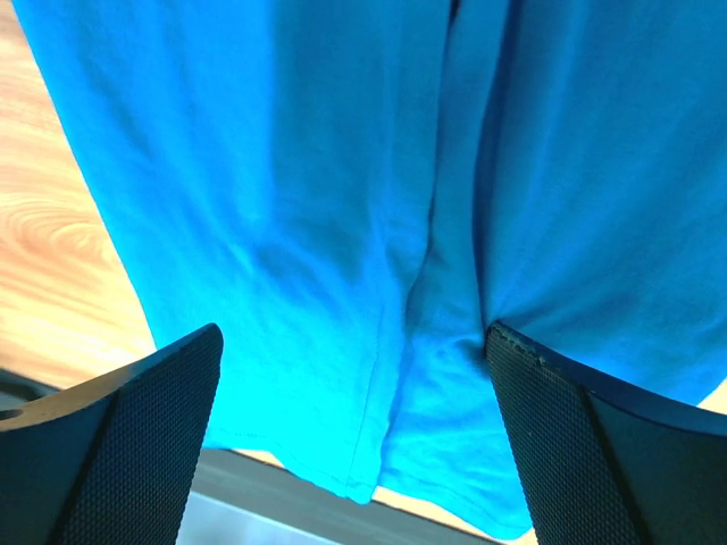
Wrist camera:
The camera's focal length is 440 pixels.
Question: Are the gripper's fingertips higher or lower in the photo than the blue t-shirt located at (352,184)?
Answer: lower

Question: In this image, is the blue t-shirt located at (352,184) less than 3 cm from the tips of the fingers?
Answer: no

